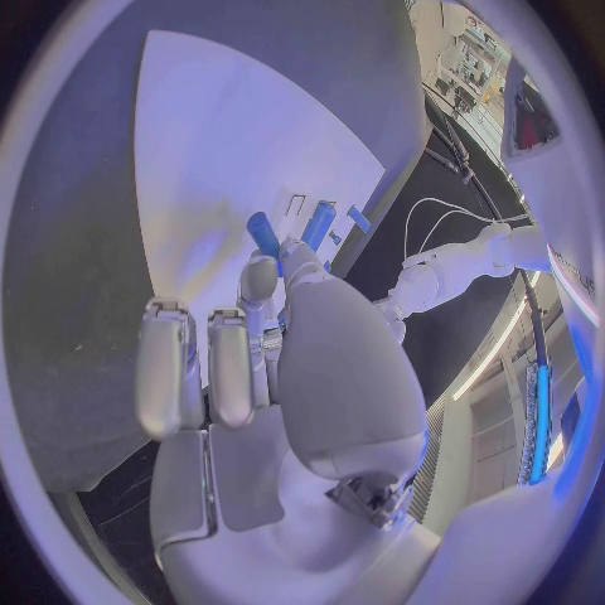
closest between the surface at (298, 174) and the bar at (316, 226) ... surface at (298, 174)
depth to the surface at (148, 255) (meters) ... 0.083
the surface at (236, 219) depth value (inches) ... 4.9
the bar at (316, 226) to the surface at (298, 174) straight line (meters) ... 0.053
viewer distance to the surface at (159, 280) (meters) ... 0.100
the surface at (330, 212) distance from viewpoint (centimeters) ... 17.5
